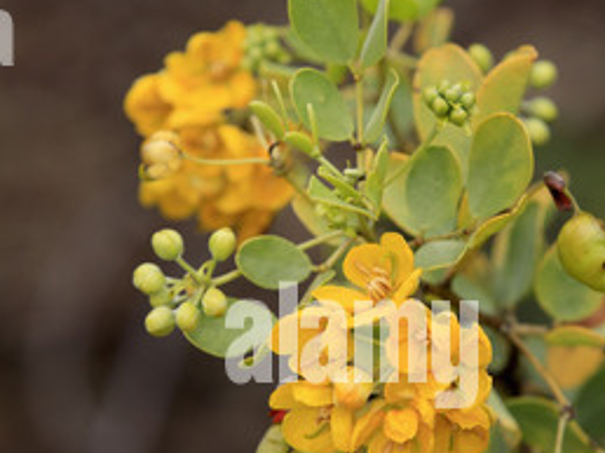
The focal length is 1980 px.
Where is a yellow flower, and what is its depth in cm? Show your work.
Pixel: (376, 273)
Edge pixels: (320, 299), (411, 257)
Size in the image = sqrt((411 - 320)^2 + (299 - 257)^2) = 100 px
Real size ≈ 1.5 cm
Distance from the camera = focal length * real size / size in the image = 1980 * 1.5 / 100 = 29.7 cm
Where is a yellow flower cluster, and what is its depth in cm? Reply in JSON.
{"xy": [406, 357], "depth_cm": 29.3}
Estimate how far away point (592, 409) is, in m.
0.367
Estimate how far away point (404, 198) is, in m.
0.326
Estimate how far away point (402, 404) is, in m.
0.296
